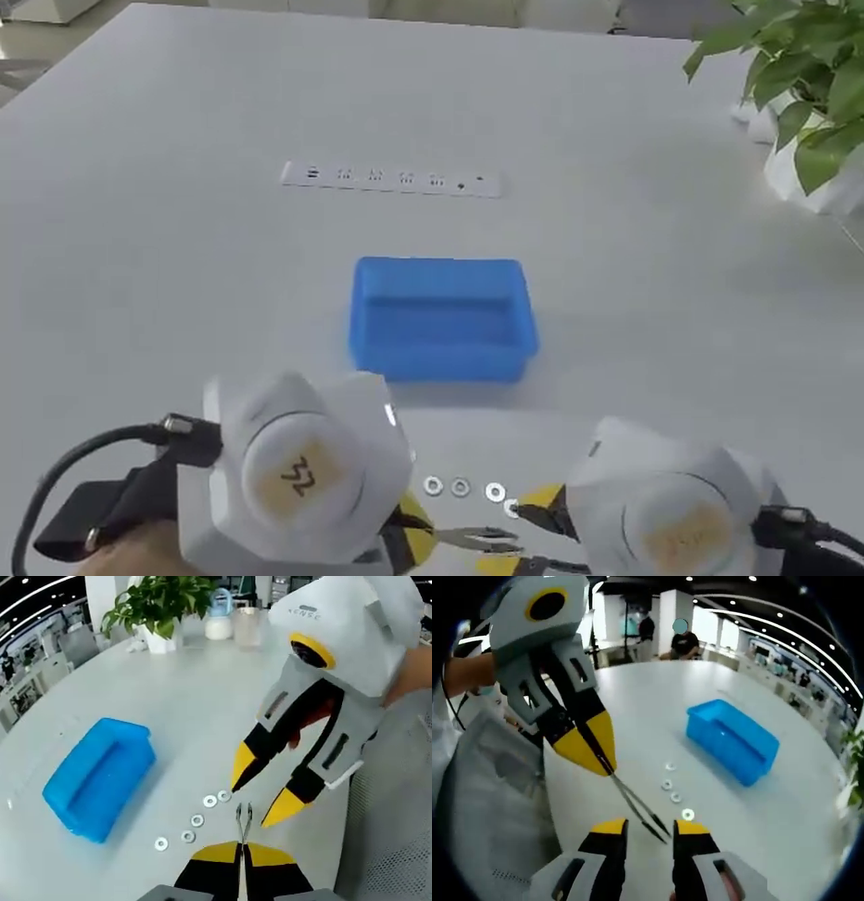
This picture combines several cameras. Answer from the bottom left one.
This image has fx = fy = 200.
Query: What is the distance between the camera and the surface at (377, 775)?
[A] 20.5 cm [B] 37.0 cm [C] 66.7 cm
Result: A
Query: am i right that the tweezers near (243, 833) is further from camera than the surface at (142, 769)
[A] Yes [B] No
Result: B
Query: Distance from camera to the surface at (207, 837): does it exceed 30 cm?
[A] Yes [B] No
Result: B
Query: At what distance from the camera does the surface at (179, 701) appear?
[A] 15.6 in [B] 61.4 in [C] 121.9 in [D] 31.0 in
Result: A
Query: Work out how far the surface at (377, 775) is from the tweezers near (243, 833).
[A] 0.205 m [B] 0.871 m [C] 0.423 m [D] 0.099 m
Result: A
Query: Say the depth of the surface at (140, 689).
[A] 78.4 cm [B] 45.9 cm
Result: B
